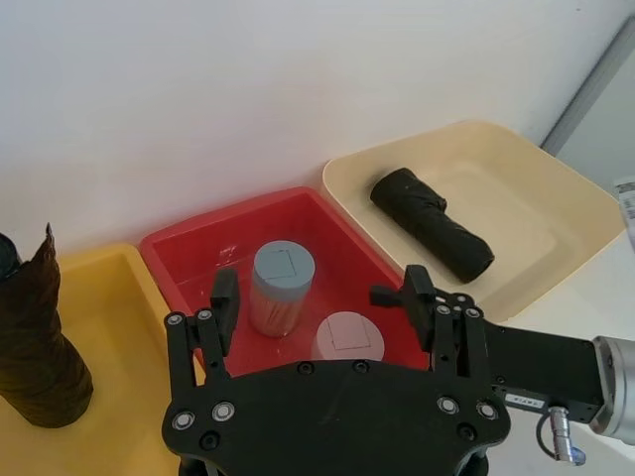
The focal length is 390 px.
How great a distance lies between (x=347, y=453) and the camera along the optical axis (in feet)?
0.290

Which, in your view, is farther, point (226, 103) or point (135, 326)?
point (135, 326)

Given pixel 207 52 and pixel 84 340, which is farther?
pixel 84 340

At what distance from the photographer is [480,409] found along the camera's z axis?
0.326 ft

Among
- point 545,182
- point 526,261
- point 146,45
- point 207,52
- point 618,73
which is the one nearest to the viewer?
point 146,45

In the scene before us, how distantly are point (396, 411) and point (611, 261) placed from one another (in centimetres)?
58.6

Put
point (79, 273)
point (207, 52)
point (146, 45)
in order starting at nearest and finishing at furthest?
point (146, 45)
point (207, 52)
point (79, 273)

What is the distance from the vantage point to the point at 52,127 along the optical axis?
0.815 ft

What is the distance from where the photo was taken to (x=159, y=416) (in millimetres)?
297

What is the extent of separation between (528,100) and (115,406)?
0.719m

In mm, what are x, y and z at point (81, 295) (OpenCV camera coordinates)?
(-194, 43, 318)

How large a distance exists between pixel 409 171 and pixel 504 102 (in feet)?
0.726

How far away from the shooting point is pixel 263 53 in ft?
0.997

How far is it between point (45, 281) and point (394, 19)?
13.76 inches

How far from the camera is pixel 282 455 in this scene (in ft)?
0.289

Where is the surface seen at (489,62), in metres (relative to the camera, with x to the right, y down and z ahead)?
(0.223, -0.234, 0.505)

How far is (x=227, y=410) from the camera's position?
9.9cm

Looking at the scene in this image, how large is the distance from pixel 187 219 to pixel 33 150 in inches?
5.00

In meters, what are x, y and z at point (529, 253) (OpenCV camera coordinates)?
(0.278, 0.014, 0.512)

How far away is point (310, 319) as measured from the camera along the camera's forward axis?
14.99 inches

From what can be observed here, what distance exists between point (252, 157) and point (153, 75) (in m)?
0.119

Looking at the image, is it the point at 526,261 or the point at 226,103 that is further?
the point at 526,261

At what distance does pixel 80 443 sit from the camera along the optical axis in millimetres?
276
